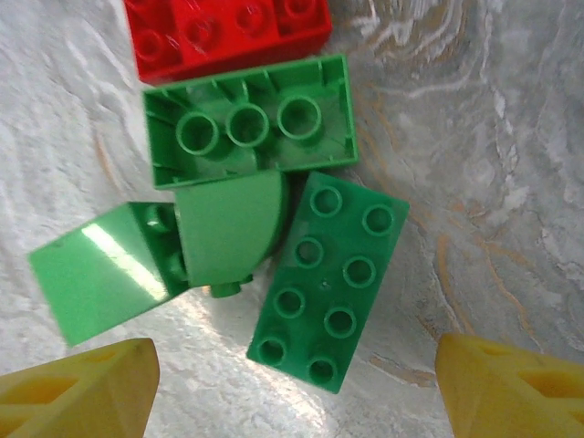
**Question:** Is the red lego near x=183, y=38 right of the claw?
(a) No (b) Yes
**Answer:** a

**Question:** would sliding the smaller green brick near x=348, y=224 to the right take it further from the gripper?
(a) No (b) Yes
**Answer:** b

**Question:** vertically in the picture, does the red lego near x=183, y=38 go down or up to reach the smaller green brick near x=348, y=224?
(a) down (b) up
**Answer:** a

